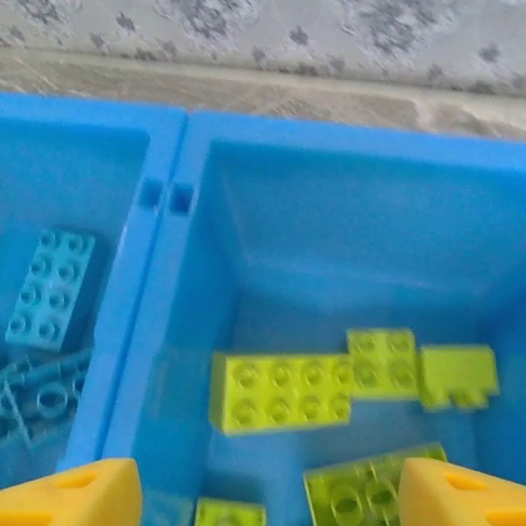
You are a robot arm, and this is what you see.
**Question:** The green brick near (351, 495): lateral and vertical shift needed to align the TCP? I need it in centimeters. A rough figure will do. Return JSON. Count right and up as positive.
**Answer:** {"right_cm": 4, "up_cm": -10}

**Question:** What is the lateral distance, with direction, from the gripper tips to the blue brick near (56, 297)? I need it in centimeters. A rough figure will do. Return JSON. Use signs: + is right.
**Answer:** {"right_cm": -11}

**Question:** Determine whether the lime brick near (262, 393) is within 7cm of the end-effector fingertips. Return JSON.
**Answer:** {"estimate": false}

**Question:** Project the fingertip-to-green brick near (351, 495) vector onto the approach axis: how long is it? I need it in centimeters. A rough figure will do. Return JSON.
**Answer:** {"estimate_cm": 9}

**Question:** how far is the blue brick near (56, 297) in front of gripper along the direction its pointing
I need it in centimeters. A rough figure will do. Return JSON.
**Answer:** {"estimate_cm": 16}

